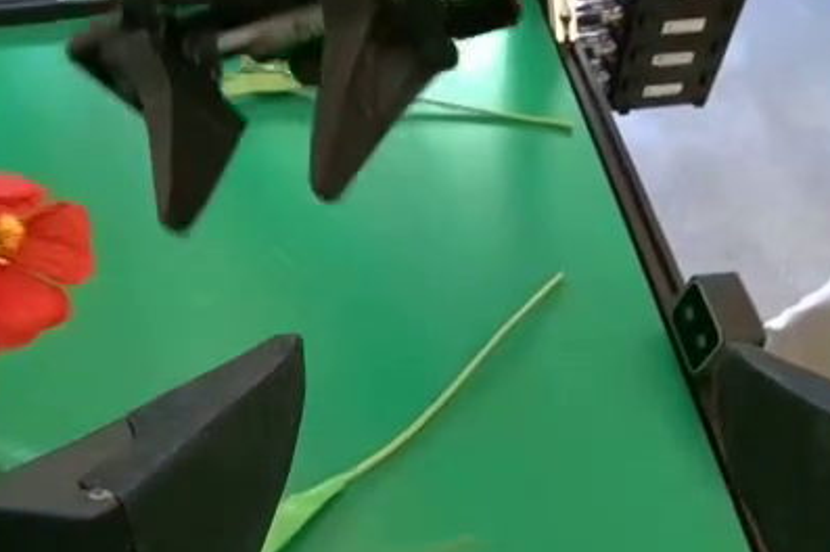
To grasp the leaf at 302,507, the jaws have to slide left.
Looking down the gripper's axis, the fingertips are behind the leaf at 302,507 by 19.5 cm.
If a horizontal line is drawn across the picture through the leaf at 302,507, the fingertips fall above it.
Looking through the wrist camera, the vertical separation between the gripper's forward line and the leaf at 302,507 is 19.3 cm down.
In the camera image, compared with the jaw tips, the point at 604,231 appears higher.
